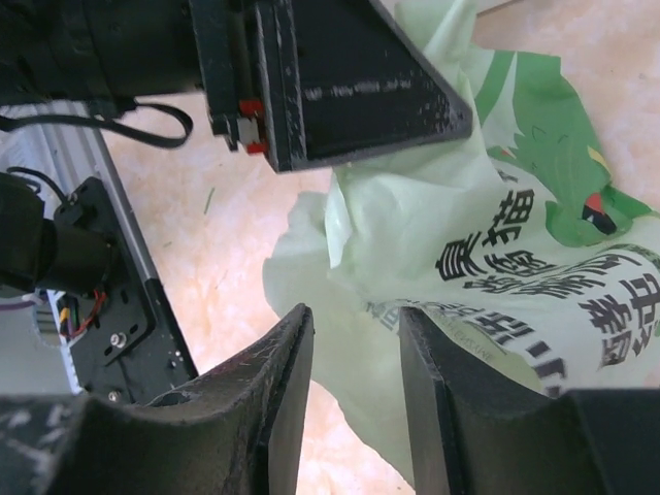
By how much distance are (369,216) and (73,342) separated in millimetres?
416

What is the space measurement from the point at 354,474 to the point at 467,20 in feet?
0.926

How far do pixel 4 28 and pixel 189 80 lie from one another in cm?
5.5

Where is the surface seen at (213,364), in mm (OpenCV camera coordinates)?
(-96, 98, 381)

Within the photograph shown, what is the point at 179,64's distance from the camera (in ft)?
0.542

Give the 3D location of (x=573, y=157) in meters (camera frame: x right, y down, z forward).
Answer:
(0.145, -0.054, 0.252)

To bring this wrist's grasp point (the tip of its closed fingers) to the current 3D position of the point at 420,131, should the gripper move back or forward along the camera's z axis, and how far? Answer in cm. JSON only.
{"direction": "forward", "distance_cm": 1.9}

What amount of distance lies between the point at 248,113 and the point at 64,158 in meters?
0.478

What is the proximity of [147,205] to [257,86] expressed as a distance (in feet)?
1.136

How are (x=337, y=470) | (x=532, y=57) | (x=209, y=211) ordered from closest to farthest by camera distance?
(x=532, y=57) < (x=337, y=470) < (x=209, y=211)

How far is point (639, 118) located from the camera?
10.40 inches

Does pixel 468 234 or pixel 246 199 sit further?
pixel 246 199

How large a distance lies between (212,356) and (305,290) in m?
0.248

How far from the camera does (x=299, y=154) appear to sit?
149mm

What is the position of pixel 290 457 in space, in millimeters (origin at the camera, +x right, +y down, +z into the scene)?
(-9, 46, 99)

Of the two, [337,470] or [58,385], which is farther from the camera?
[58,385]

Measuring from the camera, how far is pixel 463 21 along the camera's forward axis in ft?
0.568

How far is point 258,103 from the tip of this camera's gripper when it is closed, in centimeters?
8.1

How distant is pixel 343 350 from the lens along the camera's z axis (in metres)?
0.151

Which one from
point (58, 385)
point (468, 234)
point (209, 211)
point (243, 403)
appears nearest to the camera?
point (243, 403)

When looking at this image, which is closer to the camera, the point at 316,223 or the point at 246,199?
the point at 316,223

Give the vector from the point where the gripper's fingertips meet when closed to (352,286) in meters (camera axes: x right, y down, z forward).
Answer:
(-0.002, -0.008, 0.008)

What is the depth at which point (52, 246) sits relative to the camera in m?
0.402

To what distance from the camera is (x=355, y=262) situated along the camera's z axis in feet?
0.513

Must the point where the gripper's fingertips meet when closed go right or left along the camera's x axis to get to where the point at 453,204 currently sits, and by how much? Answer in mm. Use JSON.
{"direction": "right", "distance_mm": 37}

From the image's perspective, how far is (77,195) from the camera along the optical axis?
506 millimetres

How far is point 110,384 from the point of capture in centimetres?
42.4
